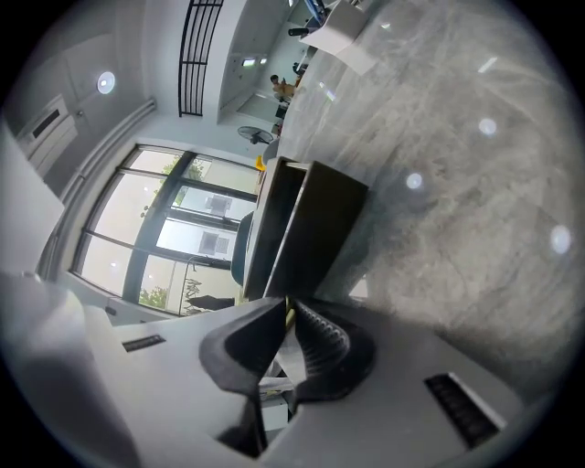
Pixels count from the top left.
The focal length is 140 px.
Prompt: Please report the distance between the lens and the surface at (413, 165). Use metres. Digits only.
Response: 0.08

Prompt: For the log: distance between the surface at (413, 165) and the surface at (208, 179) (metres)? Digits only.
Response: 3.54

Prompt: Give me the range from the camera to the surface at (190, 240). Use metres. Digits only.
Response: 2.15

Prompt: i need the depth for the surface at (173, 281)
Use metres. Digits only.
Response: 1.79

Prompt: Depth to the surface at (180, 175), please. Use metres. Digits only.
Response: 2.43

